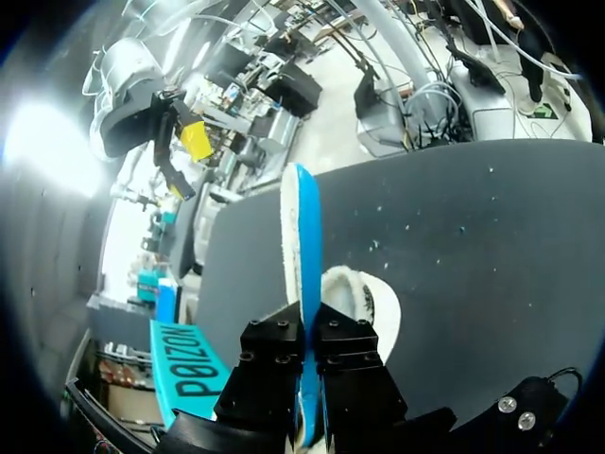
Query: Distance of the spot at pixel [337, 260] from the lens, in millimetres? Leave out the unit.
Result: 218
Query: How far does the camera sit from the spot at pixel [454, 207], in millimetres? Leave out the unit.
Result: 141
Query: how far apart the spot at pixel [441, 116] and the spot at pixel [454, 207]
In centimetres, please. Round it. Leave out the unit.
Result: 92
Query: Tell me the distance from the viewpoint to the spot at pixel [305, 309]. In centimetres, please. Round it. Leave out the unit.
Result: 10
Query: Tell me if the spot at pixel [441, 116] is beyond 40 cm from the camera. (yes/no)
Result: Yes.
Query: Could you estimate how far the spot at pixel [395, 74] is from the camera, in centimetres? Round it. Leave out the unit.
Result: 115
